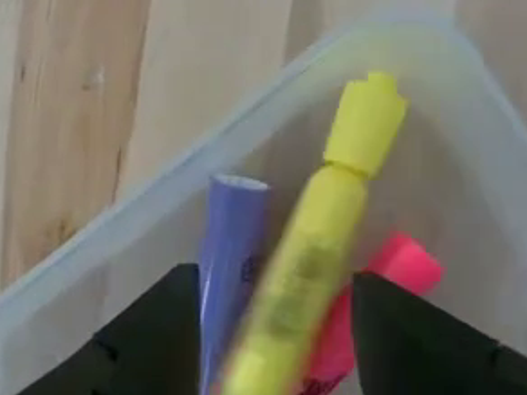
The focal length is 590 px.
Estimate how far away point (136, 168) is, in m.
0.20
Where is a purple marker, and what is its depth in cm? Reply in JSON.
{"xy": [237, 195], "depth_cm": 17.1}
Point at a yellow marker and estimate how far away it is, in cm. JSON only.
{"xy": [302, 278], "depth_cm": 16.1}
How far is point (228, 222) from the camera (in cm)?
17.2
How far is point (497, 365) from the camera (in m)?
0.07
